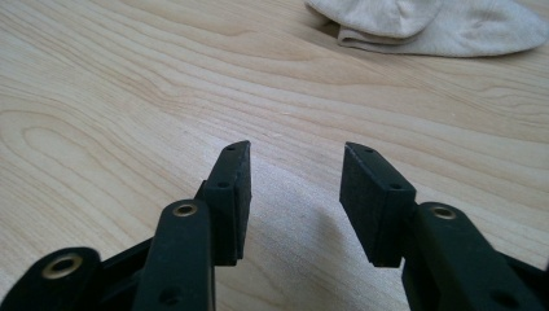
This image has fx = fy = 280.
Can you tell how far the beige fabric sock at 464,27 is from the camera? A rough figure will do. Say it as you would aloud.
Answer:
eighteen centimetres
